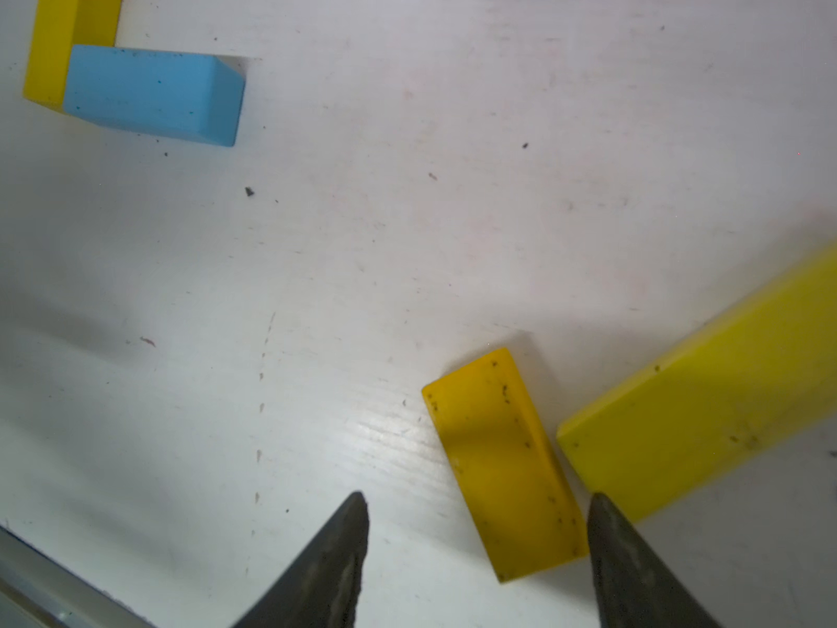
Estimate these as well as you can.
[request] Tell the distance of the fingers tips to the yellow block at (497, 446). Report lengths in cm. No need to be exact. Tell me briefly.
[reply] 2 centimetres.
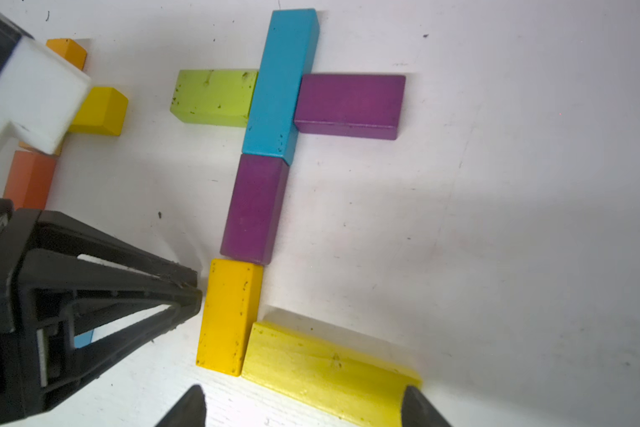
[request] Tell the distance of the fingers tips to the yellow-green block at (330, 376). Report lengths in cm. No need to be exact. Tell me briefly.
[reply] 5 centimetres.
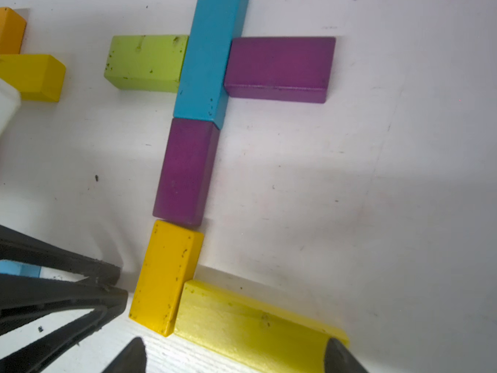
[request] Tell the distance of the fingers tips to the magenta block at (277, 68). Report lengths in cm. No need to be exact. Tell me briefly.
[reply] 13 centimetres.
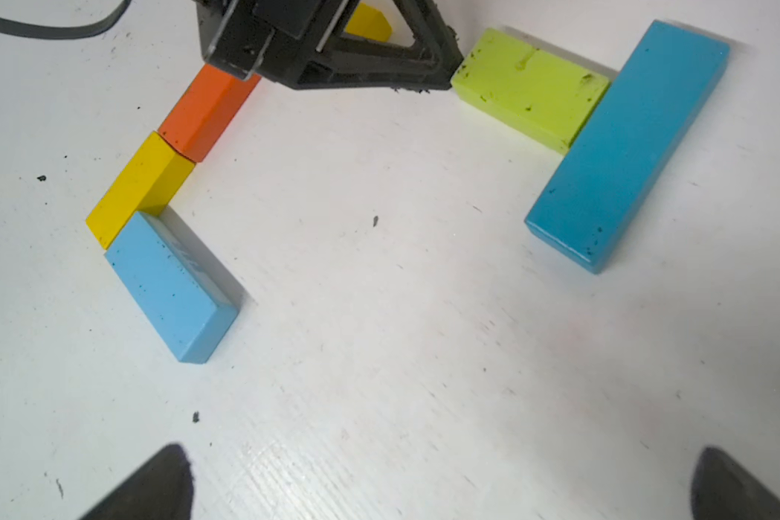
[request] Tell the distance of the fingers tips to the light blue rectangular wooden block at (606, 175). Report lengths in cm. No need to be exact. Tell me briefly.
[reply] 12 centimetres.
